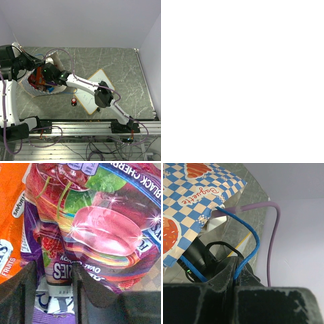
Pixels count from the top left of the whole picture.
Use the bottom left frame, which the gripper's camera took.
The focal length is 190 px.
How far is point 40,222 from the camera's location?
0.126 meters

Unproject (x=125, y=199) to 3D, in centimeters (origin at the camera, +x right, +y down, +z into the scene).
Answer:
(2.7, -2.7, 11.7)

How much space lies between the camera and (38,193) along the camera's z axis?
116 millimetres

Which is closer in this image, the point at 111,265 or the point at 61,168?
the point at 61,168

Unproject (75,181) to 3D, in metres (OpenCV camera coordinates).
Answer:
(-0.003, -0.037, 0.111)

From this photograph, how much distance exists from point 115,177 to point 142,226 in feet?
0.115

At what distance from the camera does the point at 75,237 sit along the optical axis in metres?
0.122

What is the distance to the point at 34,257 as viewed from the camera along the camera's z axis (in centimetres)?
13.8

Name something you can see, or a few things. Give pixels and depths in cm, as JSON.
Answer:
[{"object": "purple-pink cherry packet", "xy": [112, 221], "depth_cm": 12.0}, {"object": "purple snack packet", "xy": [58, 271], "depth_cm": 13.5}, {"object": "orange packet", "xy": [1, 225], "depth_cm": 14.4}]

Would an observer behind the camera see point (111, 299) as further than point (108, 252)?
No

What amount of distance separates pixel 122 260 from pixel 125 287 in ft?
0.093

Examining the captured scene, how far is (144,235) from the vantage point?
0.416 ft

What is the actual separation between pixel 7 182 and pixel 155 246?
115mm

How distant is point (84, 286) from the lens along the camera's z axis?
0.309ft

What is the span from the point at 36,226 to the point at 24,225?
0.035 ft

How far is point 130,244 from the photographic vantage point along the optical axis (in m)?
0.126

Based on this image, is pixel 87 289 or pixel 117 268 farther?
pixel 117 268

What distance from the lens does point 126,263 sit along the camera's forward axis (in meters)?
0.132
